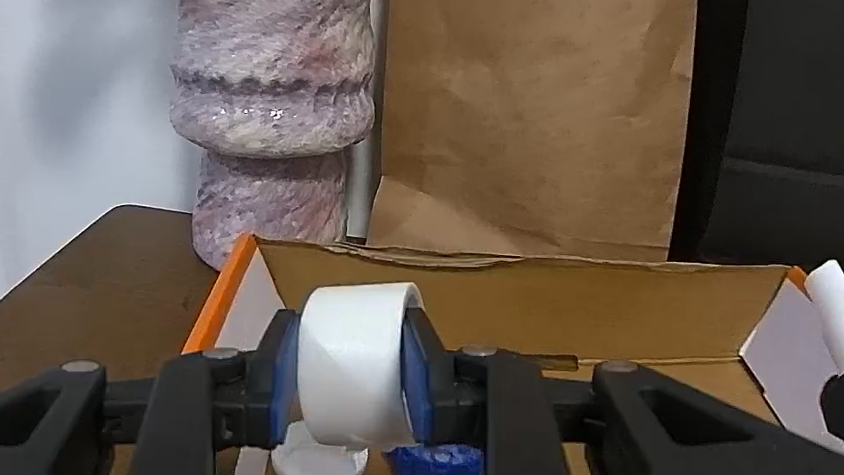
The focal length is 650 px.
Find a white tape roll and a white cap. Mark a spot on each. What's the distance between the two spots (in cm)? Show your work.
White tape roll: at (352, 328), depth ≈ 12.8 cm
White cap: at (313, 471), depth ≈ 25.0 cm
Gap in the image plane ≈ 9.7 cm
Depth gap = 25.0 - 12.8 = 12.2 cm
Total distance = √(gap in the image plane² + depth gap²) = √(9.7² + 12.2²) = 15.6 cm
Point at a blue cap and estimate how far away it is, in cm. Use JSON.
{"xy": [429, 467], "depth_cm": 25.4}
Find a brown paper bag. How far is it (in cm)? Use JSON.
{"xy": [538, 20], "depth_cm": 38.8}
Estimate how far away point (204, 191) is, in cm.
42.8
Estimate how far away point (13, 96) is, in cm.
55.7
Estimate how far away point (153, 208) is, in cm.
56.1
